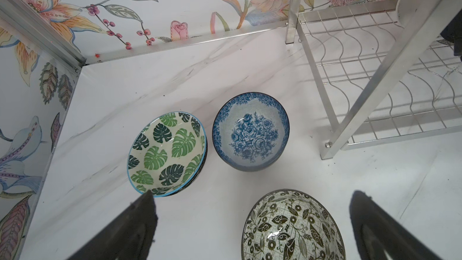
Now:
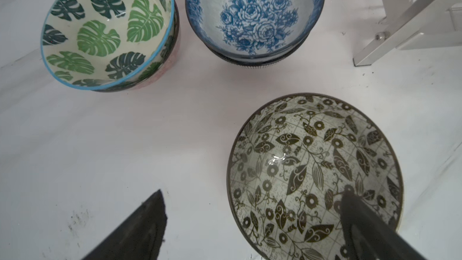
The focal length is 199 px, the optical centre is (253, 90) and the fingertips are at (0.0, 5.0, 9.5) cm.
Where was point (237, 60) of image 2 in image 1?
[243, 169]
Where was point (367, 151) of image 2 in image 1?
[326, 223]
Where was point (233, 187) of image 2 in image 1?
[245, 258]
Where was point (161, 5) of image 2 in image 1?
[194, 133]
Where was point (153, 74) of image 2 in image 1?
[192, 181]
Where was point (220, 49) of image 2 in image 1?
[233, 163]
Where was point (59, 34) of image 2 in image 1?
[136, 159]
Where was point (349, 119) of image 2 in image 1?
[311, 203]
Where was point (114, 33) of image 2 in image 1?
[163, 152]
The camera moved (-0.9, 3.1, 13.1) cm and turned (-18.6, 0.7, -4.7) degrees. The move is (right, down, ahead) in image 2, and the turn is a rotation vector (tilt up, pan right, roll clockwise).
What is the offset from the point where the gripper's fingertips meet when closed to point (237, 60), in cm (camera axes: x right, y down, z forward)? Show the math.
Same point in image 1: (243, 169)
Lens distortion: small, but non-square pixels can throw off triangulation
Estimated depth ≈ 16.5 cm
Right of the camera = (x - centre x) · depth / focal length = (237 - 253) · 16.5 / 199 = -1.3 cm
Down from the camera = (y - centre y) · depth / focal length = (60 - 90) · 16.5 / 199 = -2.5 cm
From the fingertips = (right, down, depth) - fingertips = (-1.3, -2.5, 16.5) - (0.0, 5.0, 9.5) = (-1.3, -7.5, 7.0) cm
Would the fingertips close on that exact spot? no
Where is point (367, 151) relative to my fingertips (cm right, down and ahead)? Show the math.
Same point in image 1: (326, 223)
Lens distortion: small
Without the rotation = (326, 223) rotated by (18.6, -0.7, 4.7) degrees = (306, 148)
Parallax in x = 306 - 367 = -61 px
Pixels from centre = 306 - 253 = 53 px
Depth = (focal length · move right - pixels from centre · move ahead) / parallax = (199 · (-0.9) - 53 · 13.1) / (-61) = (-179.1 - 694.3) / (-61) = -873.4 / (-61) = 14.3 cm
Right of the camera ≈ 8.2 cm
Down from the camera ≈ 4.1 cm
From the fingertips = (right, down, depth) - fingertips = (8.2, 4.1, 14.3) - (0.0, 5.0, 9.5) = (8.2, -0.9, 4.8) cm
Would the fingertips close on that exact spot? no
